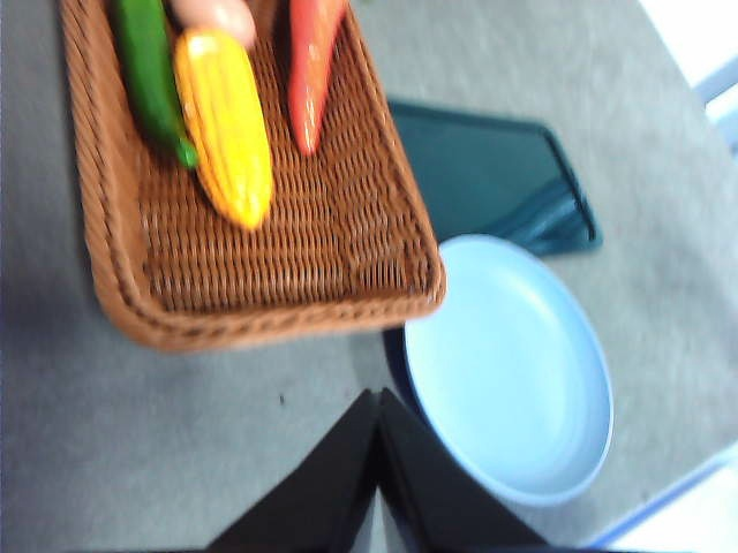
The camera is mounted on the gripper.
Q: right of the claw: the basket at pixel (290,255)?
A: No
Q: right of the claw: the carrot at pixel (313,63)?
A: No
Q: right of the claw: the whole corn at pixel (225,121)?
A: No
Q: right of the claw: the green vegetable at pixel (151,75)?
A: No
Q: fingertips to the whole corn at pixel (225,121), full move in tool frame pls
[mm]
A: 89 millimetres to the left, then 49 millimetres up, then 210 millimetres forward
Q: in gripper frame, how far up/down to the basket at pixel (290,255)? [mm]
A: 36 millimetres down
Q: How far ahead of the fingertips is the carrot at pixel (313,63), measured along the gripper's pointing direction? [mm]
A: 298 millimetres
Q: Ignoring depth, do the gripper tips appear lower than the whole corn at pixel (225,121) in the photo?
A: Yes
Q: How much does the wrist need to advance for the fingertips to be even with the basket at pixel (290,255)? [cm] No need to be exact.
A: 22 centimetres
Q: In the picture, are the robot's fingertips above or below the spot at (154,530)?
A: Above
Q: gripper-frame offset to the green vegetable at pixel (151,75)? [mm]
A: 135 millimetres to the left, then 74 millimetres up, then 229 millimetres forward
